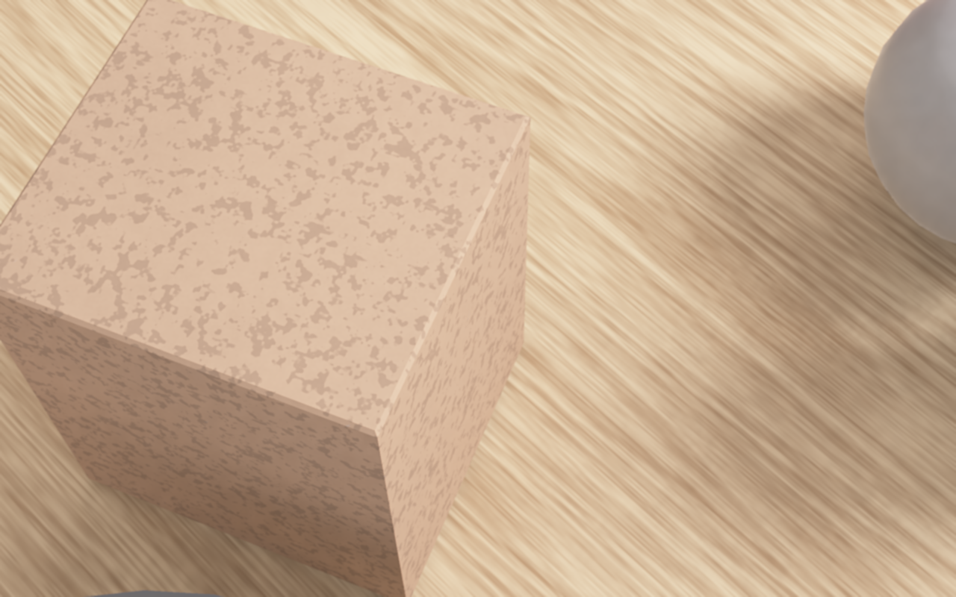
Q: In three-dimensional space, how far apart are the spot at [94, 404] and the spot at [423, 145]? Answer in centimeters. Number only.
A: 8.6
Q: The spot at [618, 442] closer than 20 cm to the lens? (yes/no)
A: no
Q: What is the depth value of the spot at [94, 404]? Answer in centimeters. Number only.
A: 30.5
